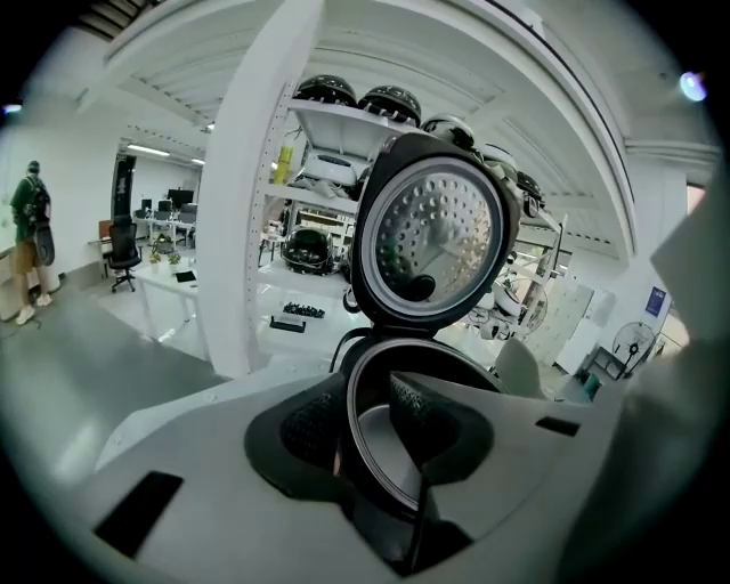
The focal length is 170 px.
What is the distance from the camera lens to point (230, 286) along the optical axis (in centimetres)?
73.1

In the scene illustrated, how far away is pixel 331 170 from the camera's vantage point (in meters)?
0.68

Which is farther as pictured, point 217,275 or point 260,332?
point 260,332

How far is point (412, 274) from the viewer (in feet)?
0.83

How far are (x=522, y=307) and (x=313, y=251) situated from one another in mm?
1638

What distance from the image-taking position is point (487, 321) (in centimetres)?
102.7

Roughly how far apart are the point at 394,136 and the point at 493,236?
21.3 centimetres

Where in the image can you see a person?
[25, 241]

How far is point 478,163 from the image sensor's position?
0.17 metres

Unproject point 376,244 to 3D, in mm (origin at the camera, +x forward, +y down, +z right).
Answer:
(216, -59, 17)

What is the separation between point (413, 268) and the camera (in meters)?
0.25

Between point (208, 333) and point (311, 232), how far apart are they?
865 mm

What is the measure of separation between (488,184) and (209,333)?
1.27 metres

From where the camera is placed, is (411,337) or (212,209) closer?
(411,337)

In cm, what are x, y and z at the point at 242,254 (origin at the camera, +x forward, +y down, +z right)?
(73.5, -17.7, -59.4)

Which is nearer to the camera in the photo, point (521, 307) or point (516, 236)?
point (516, 236)

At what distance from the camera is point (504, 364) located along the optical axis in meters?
0.81

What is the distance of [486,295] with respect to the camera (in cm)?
102.5
